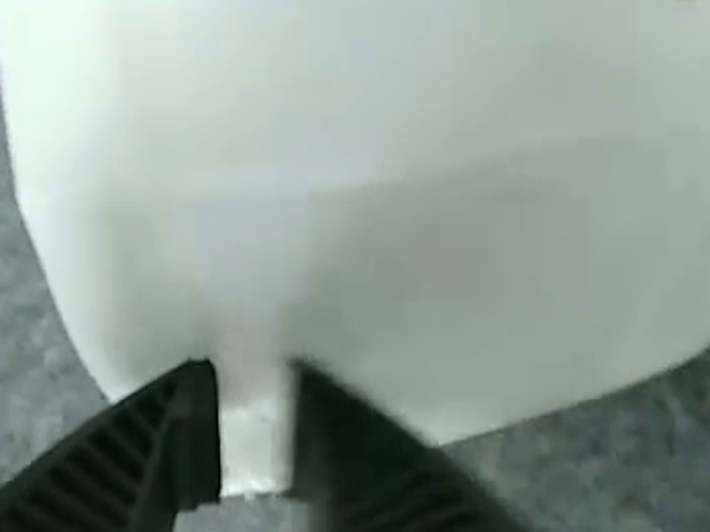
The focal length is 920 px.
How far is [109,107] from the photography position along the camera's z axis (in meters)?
0.13

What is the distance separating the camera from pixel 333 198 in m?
0.13

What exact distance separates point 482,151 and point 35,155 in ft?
0.21

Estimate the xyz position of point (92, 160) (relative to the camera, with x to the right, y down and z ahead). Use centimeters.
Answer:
(-3.8, -1.5, 13.1)

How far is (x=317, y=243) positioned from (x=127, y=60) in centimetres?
3.8

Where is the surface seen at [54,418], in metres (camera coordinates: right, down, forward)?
(-0.047, 0.024, 0.140)

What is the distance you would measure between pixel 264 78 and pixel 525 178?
37 millimetres

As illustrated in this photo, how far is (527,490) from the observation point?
142 millimetres

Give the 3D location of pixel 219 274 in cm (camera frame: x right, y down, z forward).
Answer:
(-1.9, 0.1, 12.9)

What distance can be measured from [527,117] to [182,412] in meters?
0.06

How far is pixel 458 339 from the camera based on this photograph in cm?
13.1

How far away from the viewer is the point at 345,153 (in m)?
0.12

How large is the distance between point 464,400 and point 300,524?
0.03 metres

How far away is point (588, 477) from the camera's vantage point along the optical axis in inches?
5.58

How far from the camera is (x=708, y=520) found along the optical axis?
143 mm

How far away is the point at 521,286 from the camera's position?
0.13 m

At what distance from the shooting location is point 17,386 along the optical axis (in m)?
0.14
